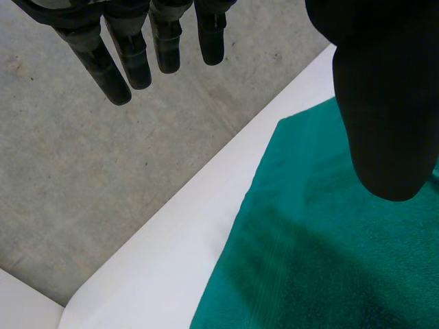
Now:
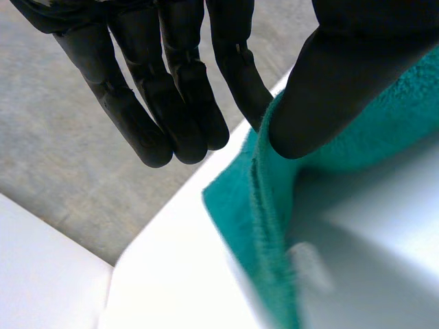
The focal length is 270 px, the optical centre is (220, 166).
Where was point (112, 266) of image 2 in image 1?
[63, 306]
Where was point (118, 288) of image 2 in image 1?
out of view
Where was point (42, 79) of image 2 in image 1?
[5, 133]
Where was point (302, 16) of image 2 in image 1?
[256, 83]
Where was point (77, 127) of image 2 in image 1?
[37, 177]
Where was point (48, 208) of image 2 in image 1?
[2, 252]
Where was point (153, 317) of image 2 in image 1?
out of view
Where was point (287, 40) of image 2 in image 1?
[241, 102]
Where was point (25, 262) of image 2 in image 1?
out of view
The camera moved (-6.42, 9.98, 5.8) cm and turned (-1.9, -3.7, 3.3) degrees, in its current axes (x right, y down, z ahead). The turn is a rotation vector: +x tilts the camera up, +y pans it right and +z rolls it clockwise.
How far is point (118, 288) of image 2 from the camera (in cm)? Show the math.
Match in image 1: out of view, so can't triangulate
Estimated depth ≈ 45.8 cm
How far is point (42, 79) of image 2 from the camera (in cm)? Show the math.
Match in image 1: (5, 133)
Lens distortion: small
Corrected for the turn = (5, 133) rotated by (1.9, 3.7, -3.3) degrees = (30, 137)
Shift in y = 137 - 79 = 58 px
Pixels from centre = 137 - 166 = -29 px
Depth = (focal length × move down - pixels from centre × move ahead) / shift = (270 × 9.98 - (-29) × 5.8) / 58 = (2694.6 - (-168.2)) / 58 = 2862.8 / 58 = 49.4 cm
